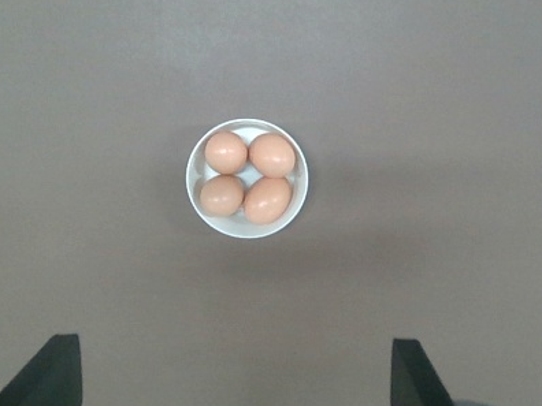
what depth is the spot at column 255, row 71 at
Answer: The spot at column 255, row 71 sits 53.6 centimeters from the camera.
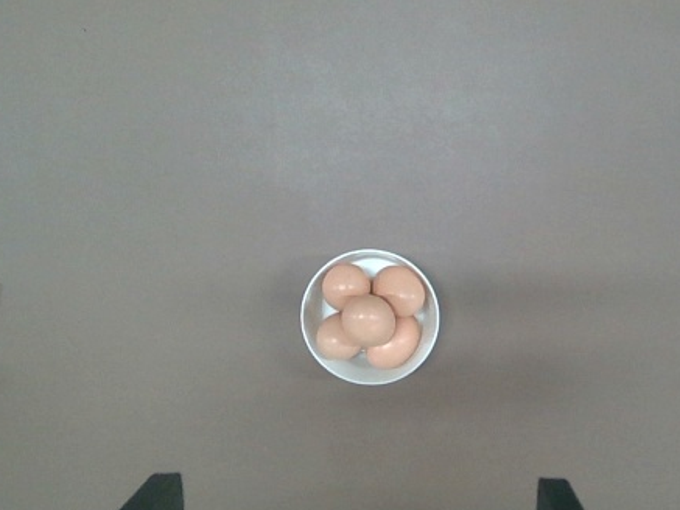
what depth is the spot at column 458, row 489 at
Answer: The spot at column 458, row 489 sits 57.1 centimeters from the camera.
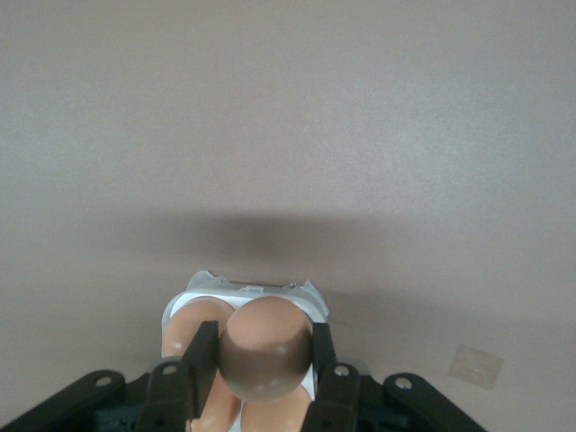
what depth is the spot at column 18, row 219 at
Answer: The spot at column 18, row 219 sits 26.3 centimeters from the camera.
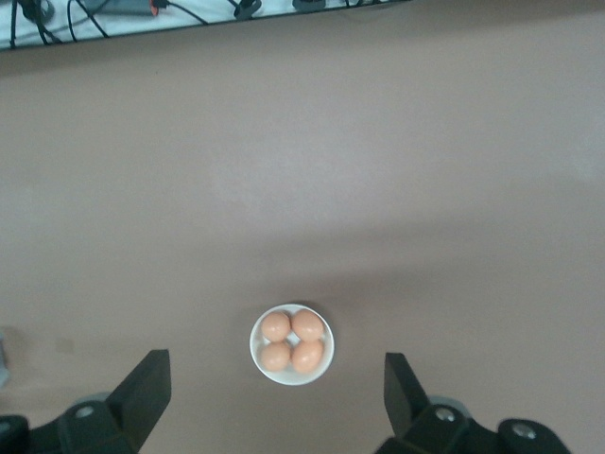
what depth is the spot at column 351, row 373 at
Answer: The spot at column 351, row 373 sits 56.6 centimeters from the camera.
